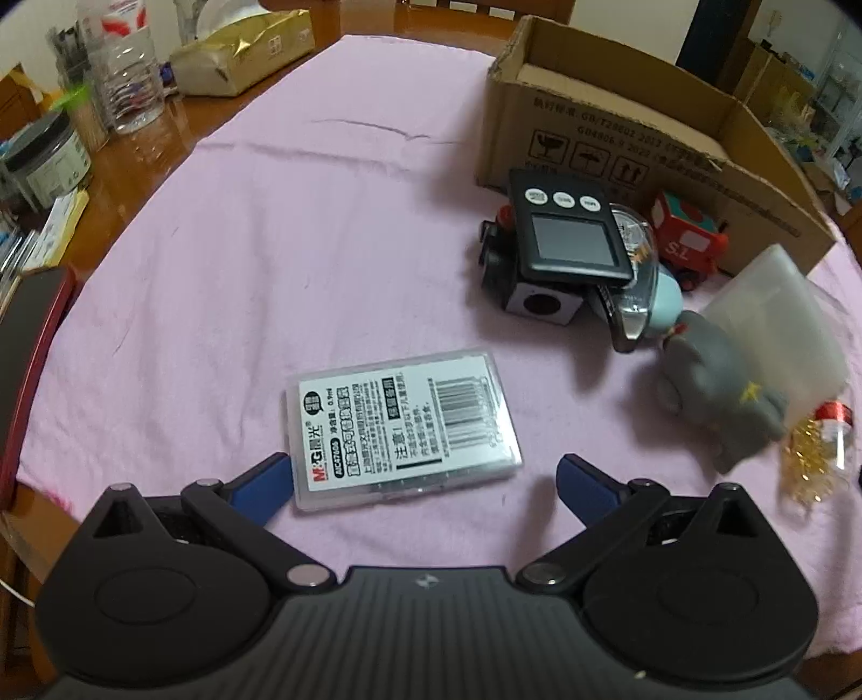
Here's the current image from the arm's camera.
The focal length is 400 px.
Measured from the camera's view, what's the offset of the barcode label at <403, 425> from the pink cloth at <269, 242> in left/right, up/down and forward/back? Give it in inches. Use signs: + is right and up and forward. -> +3.1, -3.6, -1.9
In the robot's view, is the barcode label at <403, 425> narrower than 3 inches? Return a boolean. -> true
